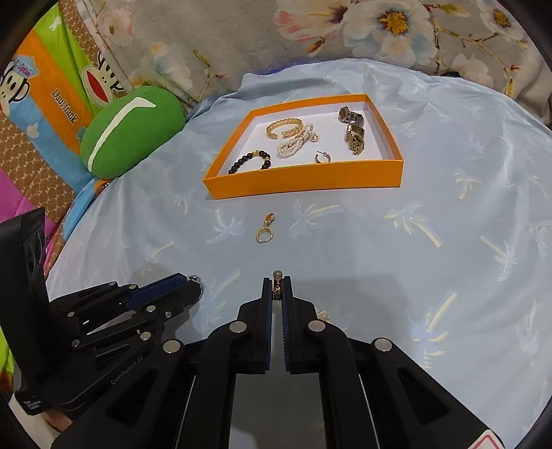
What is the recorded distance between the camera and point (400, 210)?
0.536 ft

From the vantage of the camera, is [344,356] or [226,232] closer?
[344,356]

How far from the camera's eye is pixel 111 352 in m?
0.072

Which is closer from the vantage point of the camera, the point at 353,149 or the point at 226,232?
the point at 226,232

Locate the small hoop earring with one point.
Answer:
[323,158]

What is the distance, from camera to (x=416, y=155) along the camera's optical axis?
7.81 inches

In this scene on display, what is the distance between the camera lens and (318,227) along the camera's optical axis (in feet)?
0.581

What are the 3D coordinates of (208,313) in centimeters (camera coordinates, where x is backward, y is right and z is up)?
(-15.2, -5.4, -6.3)

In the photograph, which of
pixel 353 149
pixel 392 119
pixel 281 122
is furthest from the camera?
pixel 281 122

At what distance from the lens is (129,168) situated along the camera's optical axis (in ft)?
1.541

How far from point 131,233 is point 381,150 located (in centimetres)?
35.0

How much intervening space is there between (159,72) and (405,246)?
0.715 metres

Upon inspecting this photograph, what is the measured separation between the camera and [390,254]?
0.143 metres

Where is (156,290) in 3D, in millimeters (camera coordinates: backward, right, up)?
(-135, -89, -43)

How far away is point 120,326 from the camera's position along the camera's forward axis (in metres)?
0.092

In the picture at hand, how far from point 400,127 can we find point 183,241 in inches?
12.36

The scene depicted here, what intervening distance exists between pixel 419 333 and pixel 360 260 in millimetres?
69

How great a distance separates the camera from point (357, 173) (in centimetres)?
18.0
